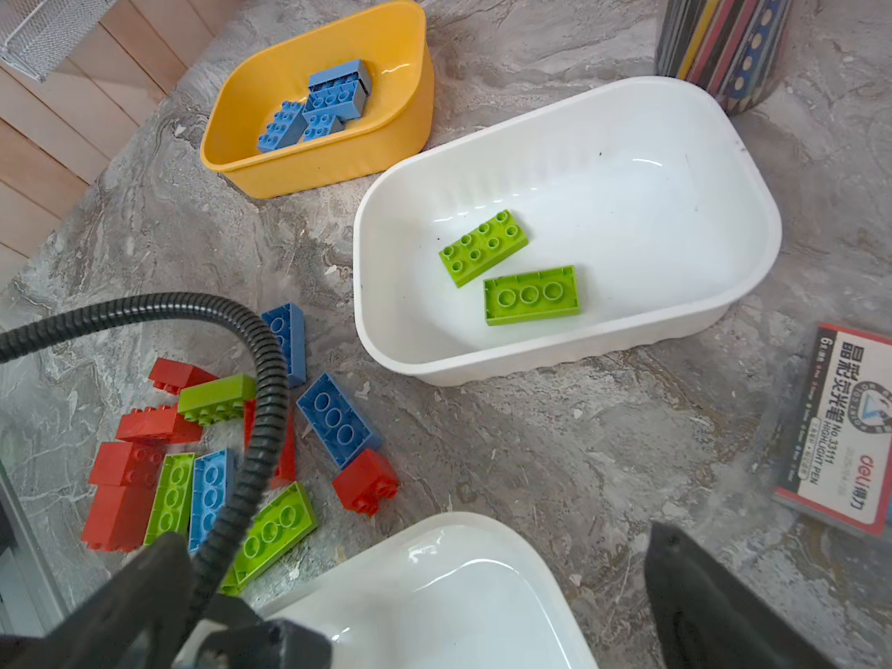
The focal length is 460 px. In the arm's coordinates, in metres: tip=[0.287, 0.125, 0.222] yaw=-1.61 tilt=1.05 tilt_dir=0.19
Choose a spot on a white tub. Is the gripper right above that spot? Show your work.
White tub: at (624, 174)
Where the gripper would land: (523, 571)
Gap right in the picture ≈ 0.100 m
Gap up in the picture ≈ 0.243 m
Picture right, in the arm's axes = (cos(yaw), sin(yaw)) = (cos(-1.61), sin(-1.61)) = (-0.039, -0.999)
Picture up, in the arm's axes = (-sin(yaw), cos(yaw)) = (0.999, -0.039)
Move = gap right × picture right + gap up × picture up = 0.100 × (-0.039, -0.999) + 0.243 × (0.999, -0.039) = (0.239, -0.109) m
Target = tip + move = (0.287, 0.125) + (0.239, -0.109) = (0.526, 0.016) m
Distance to move = √(0.239² + (-0.109)²) = 0.263 m
Lined up (within 0.02 m)? 0.263 ≥ 0.02, so no
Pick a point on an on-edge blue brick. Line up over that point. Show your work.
On-edge blue brick: at (284, 312)
Where the gripper would land: (523, 571)
Gap right in the picture ≈ -0.187 m
Gap up in the picture ≈ 0.187 m
Picture right, in the arm's axes = (cos(yaw), sin(yaw)) = (cos(-1.61), sin(-1.61)) = (-0.039, -0.999)
Picture up, in the arm's axes = (-sin(yaw), cos(yaw)) = (0.999, -0.039)
Move = gap right × picture right + gap up × picture up = -0.187 × (-0.039, -0.999) + 0.187 × (0.999, -0.039) = (0.194, 0.180) m
Target = tip + move = (0.287, 0.125) + (0.194, 0.180) = (0.481, 0.305) m
Distance to move = √(0.194² + 0.180²) = 0.265 m
Lined up before moving (within 0.02 m)? 0.265 ≥ 0.02, so no
